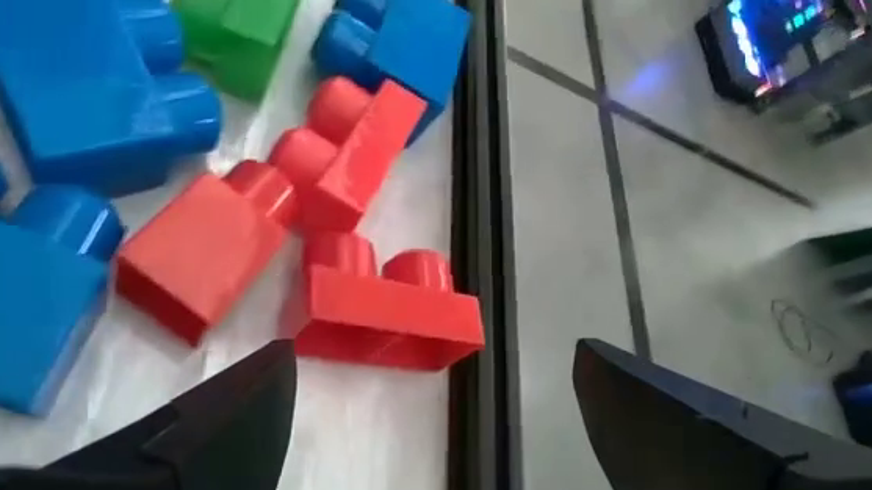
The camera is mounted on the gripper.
Input: Which side edge of the image, right or left, would the red block @ <191, 260> reach first if pushed sideways along the shortest route out?
Output: left
Input: Suppose the image were accidentally flipped left-to-right. On which side of centre would the red block @ <191, 260> then be, left or right?
Output: right
